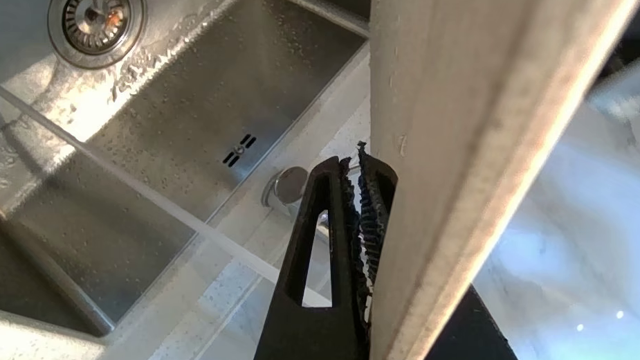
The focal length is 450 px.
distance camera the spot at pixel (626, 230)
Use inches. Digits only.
23.1
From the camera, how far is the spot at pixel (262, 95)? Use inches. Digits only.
23.0
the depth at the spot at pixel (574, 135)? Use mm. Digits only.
652
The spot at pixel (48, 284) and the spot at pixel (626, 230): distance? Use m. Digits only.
0.706
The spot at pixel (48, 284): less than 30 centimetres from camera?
nope
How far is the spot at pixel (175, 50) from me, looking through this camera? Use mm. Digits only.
604
